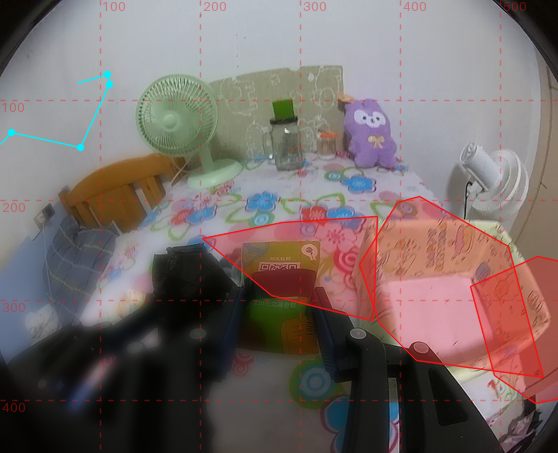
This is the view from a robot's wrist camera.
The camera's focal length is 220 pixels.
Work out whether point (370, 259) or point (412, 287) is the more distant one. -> point (412, 287)
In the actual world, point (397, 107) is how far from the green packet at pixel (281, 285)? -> 0.690 metres
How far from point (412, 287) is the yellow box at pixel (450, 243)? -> 0.071 metres
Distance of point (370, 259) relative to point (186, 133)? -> 0.456 metres
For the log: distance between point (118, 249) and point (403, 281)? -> 0.824 metres
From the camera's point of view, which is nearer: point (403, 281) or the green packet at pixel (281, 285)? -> the green packet at pixel (281, 285)
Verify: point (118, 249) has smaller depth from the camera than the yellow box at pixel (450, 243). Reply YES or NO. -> NO
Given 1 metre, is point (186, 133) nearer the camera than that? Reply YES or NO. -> YES
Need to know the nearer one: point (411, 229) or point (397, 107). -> point (411, 229)
